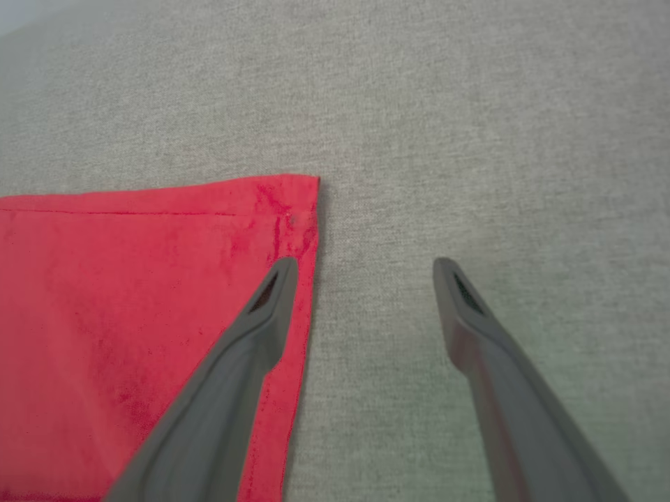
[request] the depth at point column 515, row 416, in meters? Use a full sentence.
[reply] Relative to the camera, point column 515, row 416 sits at a depth of 0.059 m.
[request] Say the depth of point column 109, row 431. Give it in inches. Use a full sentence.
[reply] In this image, the depth of point column 109, row 431 is roughly 5.8 in.
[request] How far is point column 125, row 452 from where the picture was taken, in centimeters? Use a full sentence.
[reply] Point column 125, row 452 has a depth from the camera of 14.5 cm.
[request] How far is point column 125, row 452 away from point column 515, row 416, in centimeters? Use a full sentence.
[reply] The actual distance between point column 125, row 452 and point column 515, row 416 is close to 15.7 cm.
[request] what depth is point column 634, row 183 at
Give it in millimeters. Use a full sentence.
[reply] In this image, the depth of point column 634, row 183 is roughly 119 mm.
